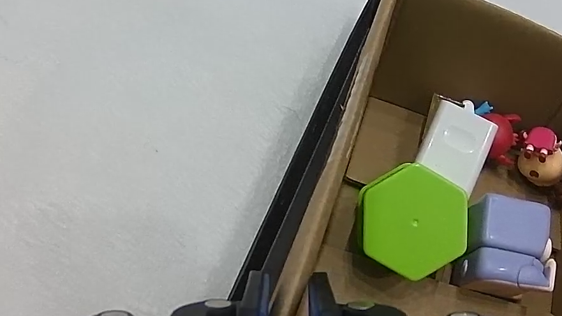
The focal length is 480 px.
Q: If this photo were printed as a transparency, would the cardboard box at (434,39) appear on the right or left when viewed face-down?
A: left
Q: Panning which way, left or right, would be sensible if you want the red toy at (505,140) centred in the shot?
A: right
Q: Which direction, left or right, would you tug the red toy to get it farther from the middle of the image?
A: right
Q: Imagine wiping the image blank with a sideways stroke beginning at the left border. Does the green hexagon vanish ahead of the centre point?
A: no
